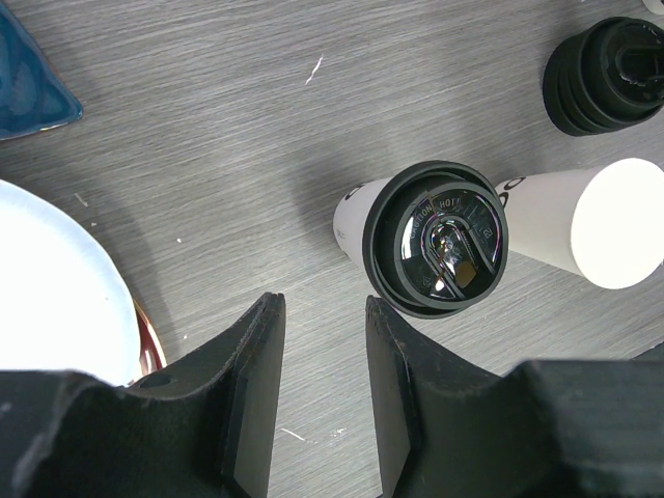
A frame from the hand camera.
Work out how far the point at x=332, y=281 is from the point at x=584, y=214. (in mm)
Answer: ~183 millimetres
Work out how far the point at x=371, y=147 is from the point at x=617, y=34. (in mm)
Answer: ~214 millimetres
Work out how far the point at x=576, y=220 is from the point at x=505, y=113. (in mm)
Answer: ~140 millimetres
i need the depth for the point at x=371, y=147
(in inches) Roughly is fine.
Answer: ~13 inches
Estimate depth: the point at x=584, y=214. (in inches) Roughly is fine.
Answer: ~10 inches
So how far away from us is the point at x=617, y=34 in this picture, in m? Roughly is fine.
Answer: ~0.32 metres
